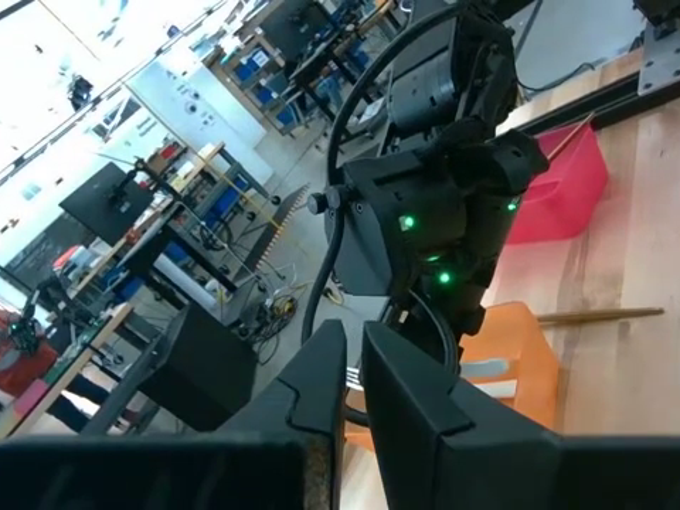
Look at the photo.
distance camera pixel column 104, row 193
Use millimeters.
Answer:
3038 mm
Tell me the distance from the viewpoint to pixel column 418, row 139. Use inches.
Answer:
11.2 in
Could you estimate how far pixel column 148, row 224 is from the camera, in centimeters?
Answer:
355.1 cm
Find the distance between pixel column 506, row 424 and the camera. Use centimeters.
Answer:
6.2 cm
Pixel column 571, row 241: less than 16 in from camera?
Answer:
No
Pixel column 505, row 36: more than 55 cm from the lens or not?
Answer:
No
